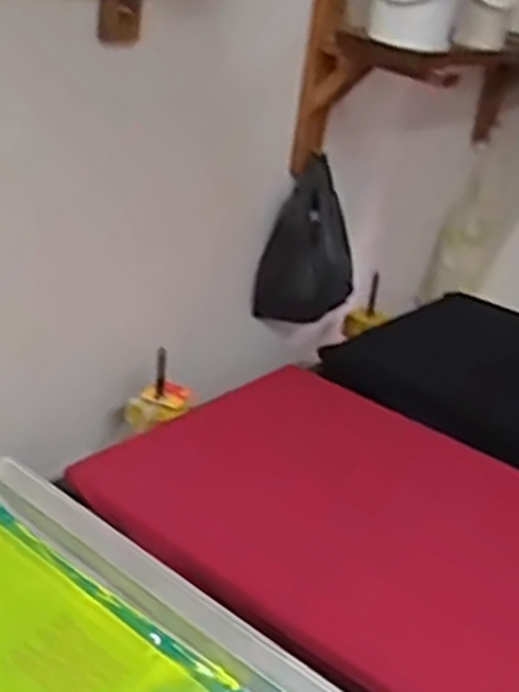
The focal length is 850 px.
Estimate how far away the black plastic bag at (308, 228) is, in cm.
131.5
